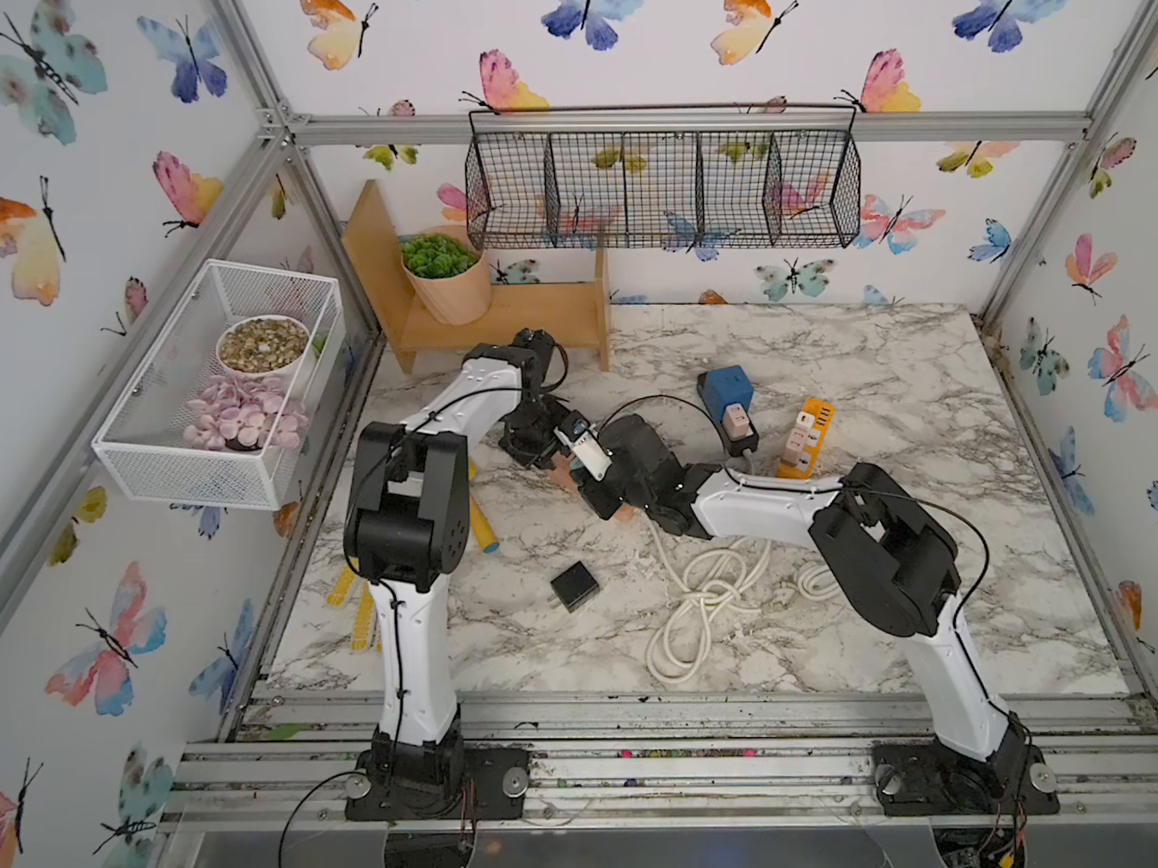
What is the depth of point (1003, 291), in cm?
118.8
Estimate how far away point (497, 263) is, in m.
1.202
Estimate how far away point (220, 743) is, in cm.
83.1
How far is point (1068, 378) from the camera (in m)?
1.054
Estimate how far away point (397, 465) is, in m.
0.599
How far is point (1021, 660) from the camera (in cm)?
84.7
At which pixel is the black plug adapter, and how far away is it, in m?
(573, 585), 0.884 m
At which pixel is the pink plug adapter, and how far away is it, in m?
(736, 424), 0.990 m
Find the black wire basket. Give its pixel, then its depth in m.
(791, 175), 1.001 m
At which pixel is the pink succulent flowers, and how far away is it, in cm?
(230, 411), 63.1 cm
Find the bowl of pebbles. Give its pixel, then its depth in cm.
(266, 345), 72.5 cm
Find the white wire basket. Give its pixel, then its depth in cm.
(240, 408), 63.2 cm
